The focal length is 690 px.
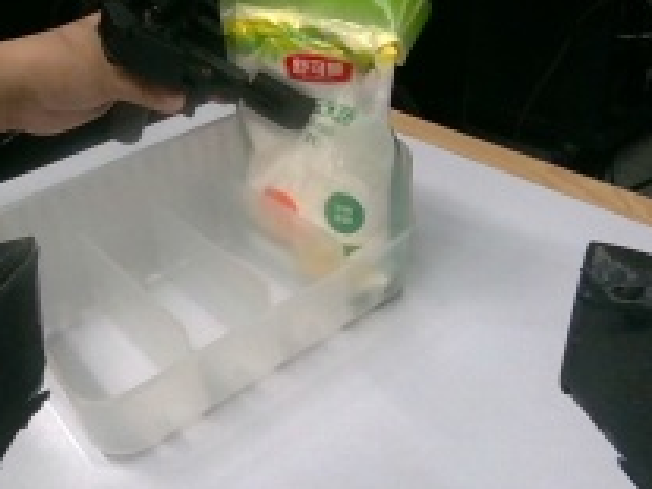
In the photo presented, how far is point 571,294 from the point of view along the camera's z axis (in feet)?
1.408

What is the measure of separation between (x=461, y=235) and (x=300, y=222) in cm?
13.2

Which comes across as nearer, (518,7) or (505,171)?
(505,171)

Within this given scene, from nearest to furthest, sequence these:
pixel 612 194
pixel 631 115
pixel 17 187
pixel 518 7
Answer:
pixel 612 194 < pixel 17 187 < pixel 518 7 < pixel 631 115

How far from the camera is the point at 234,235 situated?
0.480 metres

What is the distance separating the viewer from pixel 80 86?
41.1 centimetres

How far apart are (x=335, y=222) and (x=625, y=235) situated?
0.200m

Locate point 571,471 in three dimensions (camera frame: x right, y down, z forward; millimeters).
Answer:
(110, 103, 326)

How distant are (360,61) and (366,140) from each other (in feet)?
0.138

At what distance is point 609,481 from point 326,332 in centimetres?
15.7

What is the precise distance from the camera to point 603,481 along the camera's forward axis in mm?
321

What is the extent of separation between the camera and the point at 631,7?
1721mm

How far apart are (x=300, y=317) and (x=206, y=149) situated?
0.498ft

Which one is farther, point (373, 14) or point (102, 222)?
point (102, 222)

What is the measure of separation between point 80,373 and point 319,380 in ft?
0.463

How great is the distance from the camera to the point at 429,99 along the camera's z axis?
1790 mm

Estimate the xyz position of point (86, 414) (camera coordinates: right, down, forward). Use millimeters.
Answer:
(-113, 80, 310)

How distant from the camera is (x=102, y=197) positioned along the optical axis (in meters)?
0.419

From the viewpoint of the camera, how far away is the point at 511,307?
423mm

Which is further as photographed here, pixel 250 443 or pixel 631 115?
pixel 631 115

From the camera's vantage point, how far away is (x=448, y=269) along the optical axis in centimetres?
45.7

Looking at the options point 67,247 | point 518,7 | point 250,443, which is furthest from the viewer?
point 518,7

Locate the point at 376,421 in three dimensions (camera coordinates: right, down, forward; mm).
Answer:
(24, 90, 353)
